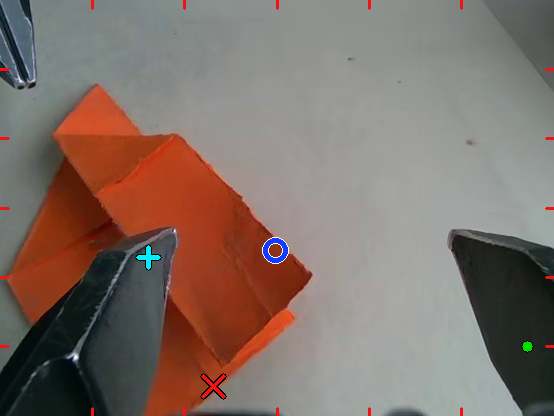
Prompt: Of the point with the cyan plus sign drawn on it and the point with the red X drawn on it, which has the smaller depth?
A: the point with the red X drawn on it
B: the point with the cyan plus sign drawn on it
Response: B

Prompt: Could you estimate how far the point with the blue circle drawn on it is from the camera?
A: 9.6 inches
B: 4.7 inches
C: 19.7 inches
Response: B

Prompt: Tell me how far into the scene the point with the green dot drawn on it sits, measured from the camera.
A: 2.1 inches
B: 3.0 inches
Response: B

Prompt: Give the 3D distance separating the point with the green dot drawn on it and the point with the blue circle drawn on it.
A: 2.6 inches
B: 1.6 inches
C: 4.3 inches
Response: A

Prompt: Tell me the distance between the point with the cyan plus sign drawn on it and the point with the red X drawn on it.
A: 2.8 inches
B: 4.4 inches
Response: A

